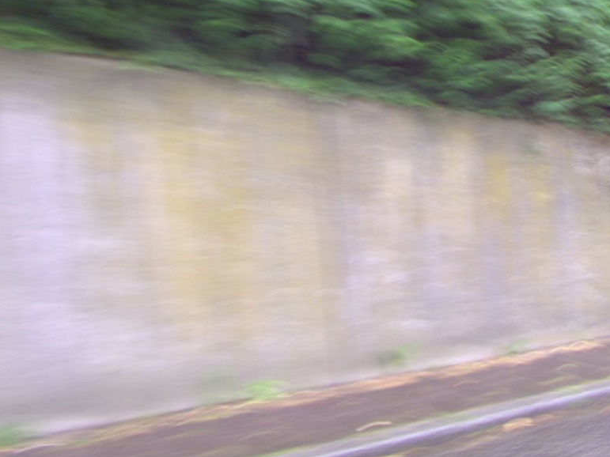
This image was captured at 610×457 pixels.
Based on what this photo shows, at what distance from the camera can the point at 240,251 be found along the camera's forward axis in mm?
5650

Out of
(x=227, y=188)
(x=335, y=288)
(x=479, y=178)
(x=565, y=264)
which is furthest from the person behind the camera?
(x=565, y=264)

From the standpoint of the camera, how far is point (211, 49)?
18.5 ft

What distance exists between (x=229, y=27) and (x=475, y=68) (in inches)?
87.9

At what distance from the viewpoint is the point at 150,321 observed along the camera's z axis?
5307mm

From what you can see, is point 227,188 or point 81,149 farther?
point 227,188

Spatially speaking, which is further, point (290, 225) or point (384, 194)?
point (384, 194)

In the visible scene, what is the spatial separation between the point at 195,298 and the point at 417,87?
253 centimetres

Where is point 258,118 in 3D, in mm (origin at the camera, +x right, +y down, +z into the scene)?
(-327, -772, 5722)

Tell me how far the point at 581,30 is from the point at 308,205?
10.2 feet

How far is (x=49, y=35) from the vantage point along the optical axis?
4.99 m

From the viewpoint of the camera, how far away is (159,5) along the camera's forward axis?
5.35m

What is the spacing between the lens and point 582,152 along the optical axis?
7.67m

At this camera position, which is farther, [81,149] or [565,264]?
[565,264]

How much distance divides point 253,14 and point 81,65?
1316mm

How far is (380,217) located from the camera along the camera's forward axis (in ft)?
20.8

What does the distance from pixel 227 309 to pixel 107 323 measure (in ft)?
2.75

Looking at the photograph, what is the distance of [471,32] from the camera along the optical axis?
664cm

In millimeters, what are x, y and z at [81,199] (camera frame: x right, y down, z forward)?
(-1375, -175, 5072)

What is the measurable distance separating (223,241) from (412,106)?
2.04 metres

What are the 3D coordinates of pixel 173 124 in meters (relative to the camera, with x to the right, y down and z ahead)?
(-0.87, -0.68, 5.39)

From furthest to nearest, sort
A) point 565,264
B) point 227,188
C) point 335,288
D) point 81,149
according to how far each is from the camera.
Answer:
point 565,264, point 335,288, point 227,188, point 81,149

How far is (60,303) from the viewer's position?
5.00m
